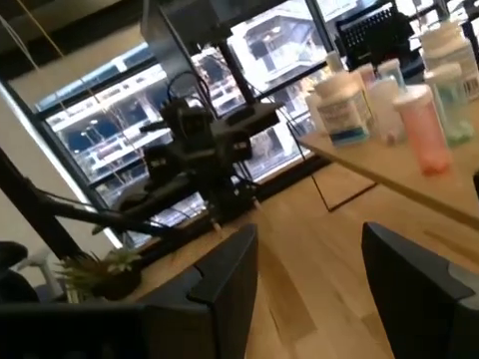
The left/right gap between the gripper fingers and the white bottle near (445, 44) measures 5.9 inches to the right.
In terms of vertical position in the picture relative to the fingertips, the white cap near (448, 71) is further up.
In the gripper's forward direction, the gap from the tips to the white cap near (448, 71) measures 6.6 inches.
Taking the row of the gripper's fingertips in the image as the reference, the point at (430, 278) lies below it.
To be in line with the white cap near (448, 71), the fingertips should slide 4.5 inches to the right.
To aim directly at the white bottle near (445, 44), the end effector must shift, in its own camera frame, up.
